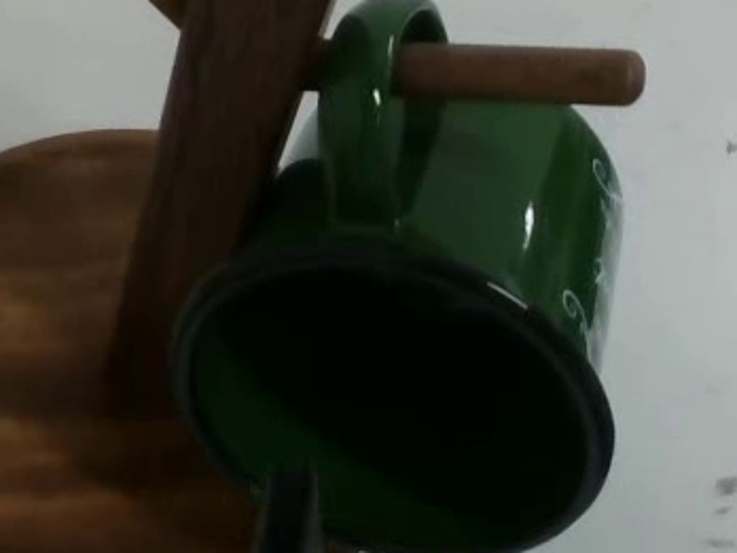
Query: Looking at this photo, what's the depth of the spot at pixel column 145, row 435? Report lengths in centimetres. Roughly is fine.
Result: Around 32 cm.
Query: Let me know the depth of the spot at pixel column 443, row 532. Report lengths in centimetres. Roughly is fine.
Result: Around 28 cm.
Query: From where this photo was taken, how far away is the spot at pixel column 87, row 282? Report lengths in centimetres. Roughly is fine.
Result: Around 34 cm.
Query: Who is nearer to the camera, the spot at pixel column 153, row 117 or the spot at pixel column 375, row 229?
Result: The spot at pixel column 375, row 229.
